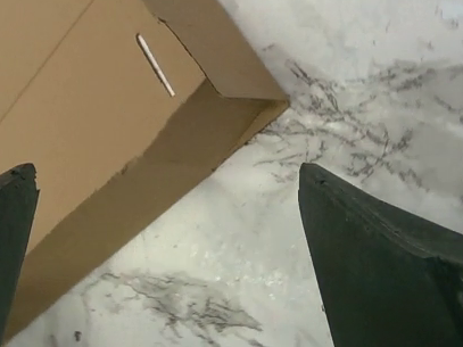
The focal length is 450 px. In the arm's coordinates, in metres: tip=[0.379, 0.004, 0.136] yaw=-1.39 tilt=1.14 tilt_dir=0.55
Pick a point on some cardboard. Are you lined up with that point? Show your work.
Cardboard: pixel (44, 50)
Spot straight below the gripper: (314, 173)
Offset right in the picture ~ -0.246 m
Offset up in the picture ~ 0.117 m
Picture right, in the arm's axes = (cos(yaw), sin(yaw)) = (cos(-1.39), sin(-1.39)) = (0.180, -0.984)
Picture up, in the arm's axes = (-sin(yaw), cos(yaw)) = (0.984, 0.180)
Move = offset right * picture right + offset up * picture up = -0.246 * (0.180, -0.984) + 0.117 * (0.984, 0.180) = (0.071, 0.263) m
Target = tip + move = (0.379, 0.004) + (0.071, 0.263) = (0.450, 0.267) m
Distance to move = sqrt(0.071**2 + 0.263**2) = 0.272 m
Lined up (within 0.02 m)? 0.272 >= 0.02, so no
